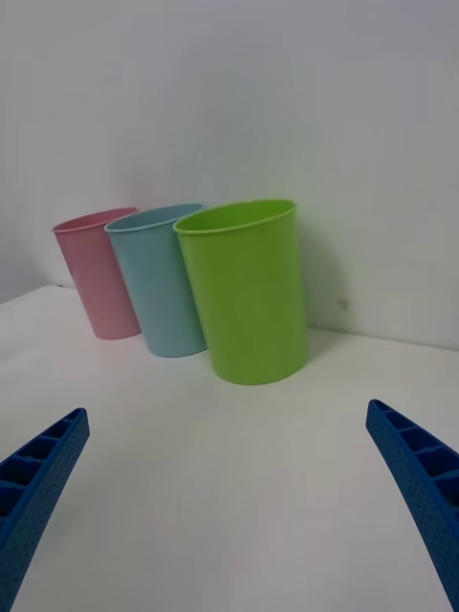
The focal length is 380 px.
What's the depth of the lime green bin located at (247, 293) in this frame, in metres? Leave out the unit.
0.467

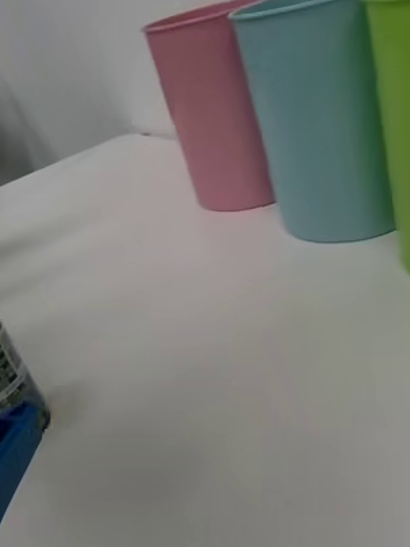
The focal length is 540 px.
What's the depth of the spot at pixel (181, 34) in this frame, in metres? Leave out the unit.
0.556

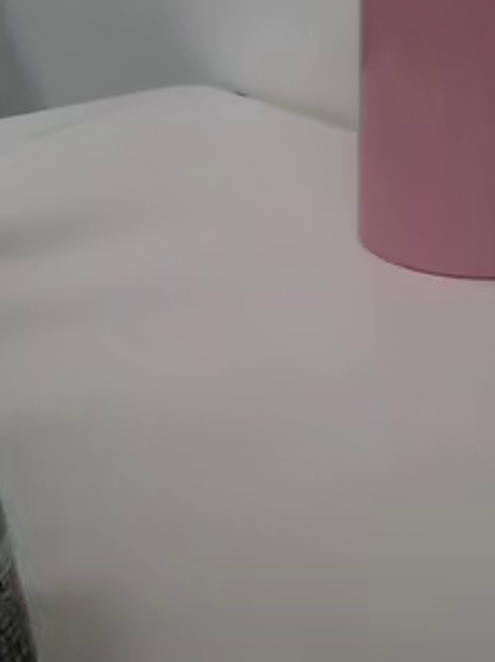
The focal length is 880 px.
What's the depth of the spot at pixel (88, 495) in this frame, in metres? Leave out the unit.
0.346

